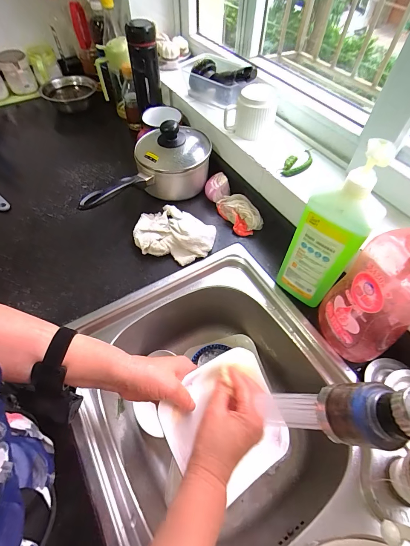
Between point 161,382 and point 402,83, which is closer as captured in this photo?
point 161,382

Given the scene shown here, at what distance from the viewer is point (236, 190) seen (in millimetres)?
594

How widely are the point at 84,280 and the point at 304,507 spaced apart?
51.7cm

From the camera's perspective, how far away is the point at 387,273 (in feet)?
1.122

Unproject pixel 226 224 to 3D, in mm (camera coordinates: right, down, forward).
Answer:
(47, -104, 589)

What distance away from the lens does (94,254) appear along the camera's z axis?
543 mm

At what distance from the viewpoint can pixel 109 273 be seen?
515 millimetres

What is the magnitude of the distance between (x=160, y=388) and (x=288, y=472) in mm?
337

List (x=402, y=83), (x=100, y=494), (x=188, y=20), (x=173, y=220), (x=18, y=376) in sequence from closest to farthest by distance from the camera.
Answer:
1. (x=18, y=376)
2. (x=100, y=494)
3. (x=402, y=83)
4. (x=173, y=220)
5. (x=188, y=20)

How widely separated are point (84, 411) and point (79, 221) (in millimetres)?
378

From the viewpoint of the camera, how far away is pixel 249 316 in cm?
59.9

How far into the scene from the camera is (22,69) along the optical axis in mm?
825

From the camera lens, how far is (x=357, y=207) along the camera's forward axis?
1.042 feet

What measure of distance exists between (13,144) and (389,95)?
3.634 ft

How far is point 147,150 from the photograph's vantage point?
1.887 ft

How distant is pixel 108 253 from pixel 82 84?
66.2 cm

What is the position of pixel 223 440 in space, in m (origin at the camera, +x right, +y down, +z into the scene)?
(0.020, 0.183, 0.302)

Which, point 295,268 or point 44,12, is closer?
point 295,268

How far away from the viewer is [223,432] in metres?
0.307

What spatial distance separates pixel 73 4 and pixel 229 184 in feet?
2.330

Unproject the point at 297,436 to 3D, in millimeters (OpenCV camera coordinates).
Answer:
(179, 318, 536)

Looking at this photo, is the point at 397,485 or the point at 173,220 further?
the point at 173,220

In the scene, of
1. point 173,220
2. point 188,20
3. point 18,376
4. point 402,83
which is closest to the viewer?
point 18,376
